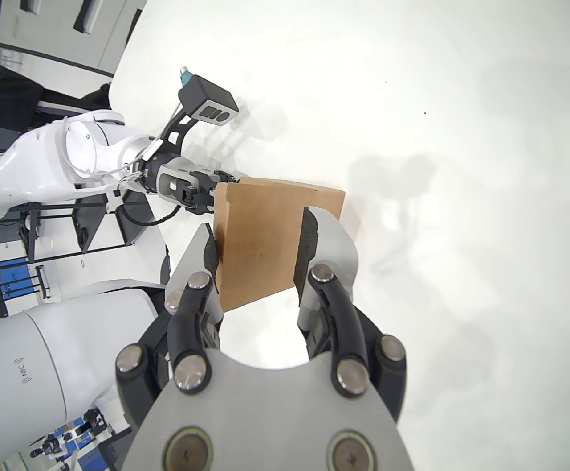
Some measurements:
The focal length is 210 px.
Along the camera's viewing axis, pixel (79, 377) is 33.4 cm out.
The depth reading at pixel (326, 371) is 5.9 cm.
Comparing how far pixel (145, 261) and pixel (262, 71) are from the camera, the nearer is pixel (262, 71).
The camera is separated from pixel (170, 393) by 5.4 cm.
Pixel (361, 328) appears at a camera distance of 7.1 cm.
